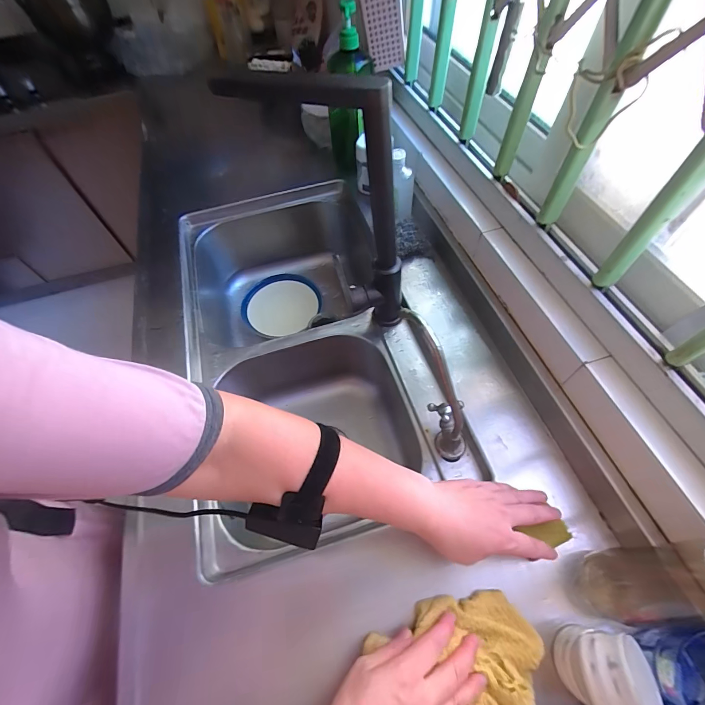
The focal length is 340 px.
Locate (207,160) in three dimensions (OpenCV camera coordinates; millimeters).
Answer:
(-453, -600, 1077)

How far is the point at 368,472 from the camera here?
0.305 metres

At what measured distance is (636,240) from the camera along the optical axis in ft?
1.114

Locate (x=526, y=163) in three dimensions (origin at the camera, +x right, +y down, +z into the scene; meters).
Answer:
(0.252, -0.274, 0.499)

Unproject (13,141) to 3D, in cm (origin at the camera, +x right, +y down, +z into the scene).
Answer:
(-102.6, -64.0, 104.3)

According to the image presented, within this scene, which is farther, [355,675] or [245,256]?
[245,256]

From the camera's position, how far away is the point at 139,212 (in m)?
1.249

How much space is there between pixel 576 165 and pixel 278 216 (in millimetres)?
601

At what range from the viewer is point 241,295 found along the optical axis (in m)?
0.859

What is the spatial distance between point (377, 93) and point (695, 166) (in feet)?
0.890

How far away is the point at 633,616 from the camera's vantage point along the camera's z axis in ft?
1.089

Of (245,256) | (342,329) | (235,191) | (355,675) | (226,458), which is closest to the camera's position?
(226,458)

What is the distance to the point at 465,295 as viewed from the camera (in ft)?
2.123

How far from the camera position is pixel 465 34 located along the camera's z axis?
1.790 ft

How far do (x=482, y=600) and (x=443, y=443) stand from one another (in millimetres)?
182

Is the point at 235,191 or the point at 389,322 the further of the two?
the point at 235,191

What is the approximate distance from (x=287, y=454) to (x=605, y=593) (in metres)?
0.397

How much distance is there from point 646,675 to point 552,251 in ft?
1.433

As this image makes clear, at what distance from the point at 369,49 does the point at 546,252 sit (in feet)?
1.612

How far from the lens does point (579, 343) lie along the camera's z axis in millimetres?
433

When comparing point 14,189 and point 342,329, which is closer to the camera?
point 342,329

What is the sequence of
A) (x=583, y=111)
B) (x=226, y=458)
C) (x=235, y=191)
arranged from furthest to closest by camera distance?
(x=235, y=191)
(x=583, y=111)
(x=226, y=458)

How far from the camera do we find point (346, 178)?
770 millimetres
